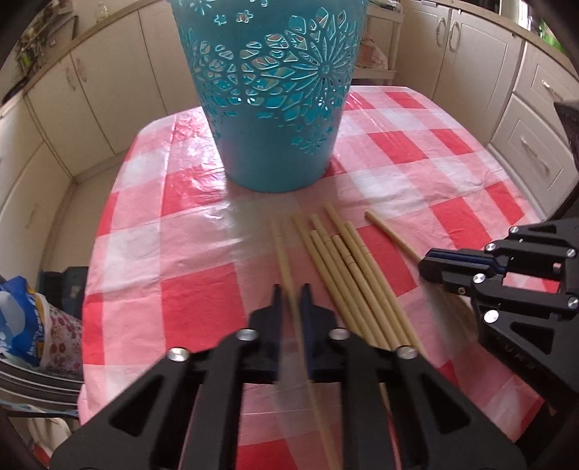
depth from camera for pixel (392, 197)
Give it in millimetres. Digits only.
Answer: 171
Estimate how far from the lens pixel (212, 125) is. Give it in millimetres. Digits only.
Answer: 134
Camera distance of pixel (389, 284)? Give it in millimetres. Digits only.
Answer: 131
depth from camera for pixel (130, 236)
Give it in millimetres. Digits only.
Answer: 152
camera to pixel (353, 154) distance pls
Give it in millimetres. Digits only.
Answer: 202
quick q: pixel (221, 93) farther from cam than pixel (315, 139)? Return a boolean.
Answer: false
